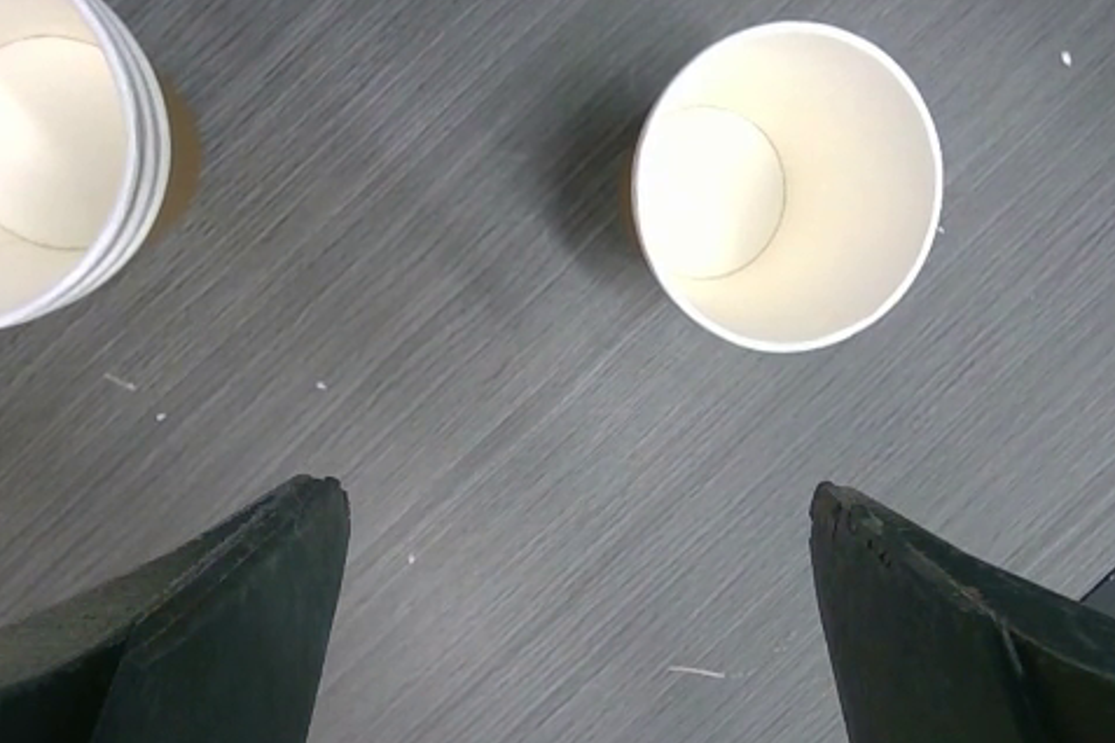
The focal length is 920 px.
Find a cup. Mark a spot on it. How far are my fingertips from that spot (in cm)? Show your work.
Where the fingertips would meet: pixel (575, 496), depth ≈ 14.9 cm
Cup: pixel (788, 155), depth ≈ 32.4 cm
Ahead = object depth - fingertip depth = 32.4 - 14.9 = 17.5 cm
Right of the fingertips ≈ 7.2 cm
Down from the fingertips ≈ -9.9 cm
Distance = sqrt(ahead^2 + right^2 + down^2) = sqrt(17.5^2 + 7.2^2 + (-9.9)^2) = 21.4 cm
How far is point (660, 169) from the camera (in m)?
0.33
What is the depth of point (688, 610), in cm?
36.7
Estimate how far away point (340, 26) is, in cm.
30.5
